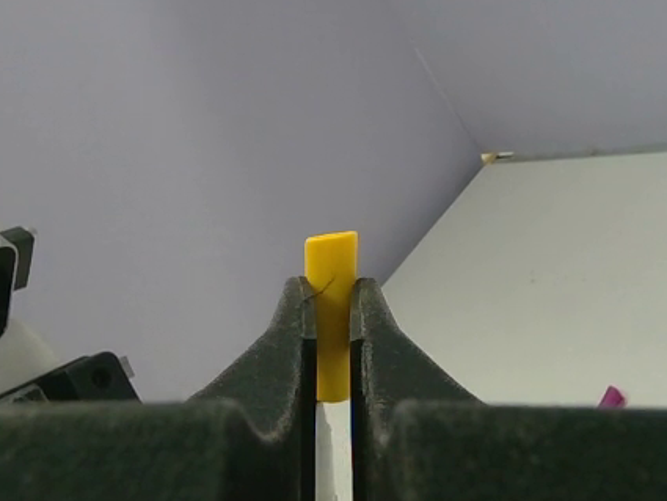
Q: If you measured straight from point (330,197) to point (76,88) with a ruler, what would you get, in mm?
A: Somewhere around 340 millimetres.
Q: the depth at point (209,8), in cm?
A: 72.3 centimetres, roughly.
